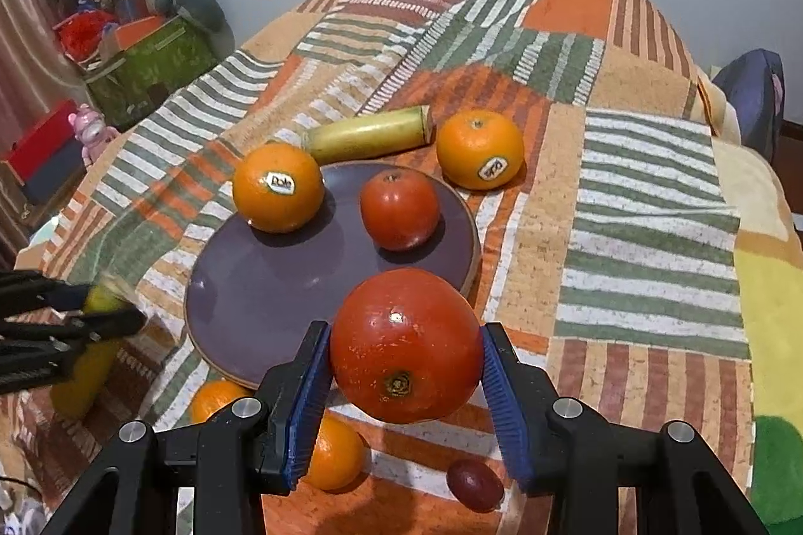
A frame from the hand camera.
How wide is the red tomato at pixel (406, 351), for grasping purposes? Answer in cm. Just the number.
4
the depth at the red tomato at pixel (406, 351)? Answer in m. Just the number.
0.09
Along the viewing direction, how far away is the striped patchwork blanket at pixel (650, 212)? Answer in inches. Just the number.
9
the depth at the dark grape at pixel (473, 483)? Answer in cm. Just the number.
14
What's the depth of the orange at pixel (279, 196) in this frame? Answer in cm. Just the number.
25
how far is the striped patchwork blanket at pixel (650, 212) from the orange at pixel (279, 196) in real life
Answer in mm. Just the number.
251
